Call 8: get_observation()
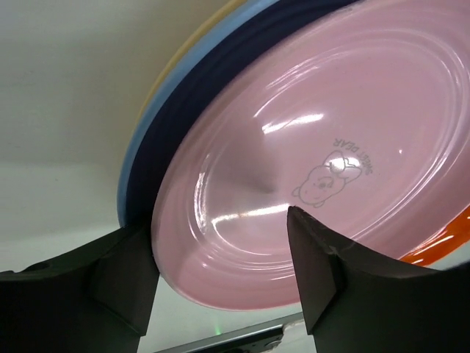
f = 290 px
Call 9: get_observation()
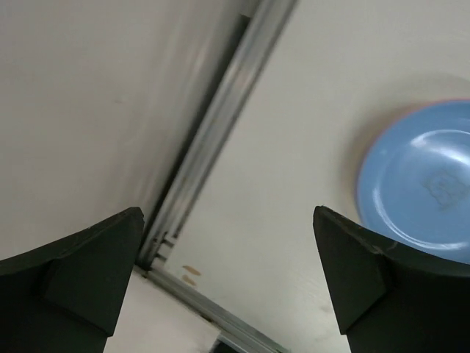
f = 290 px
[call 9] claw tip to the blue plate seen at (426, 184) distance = 0.329 meters
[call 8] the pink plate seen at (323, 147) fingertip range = 0.063 meters
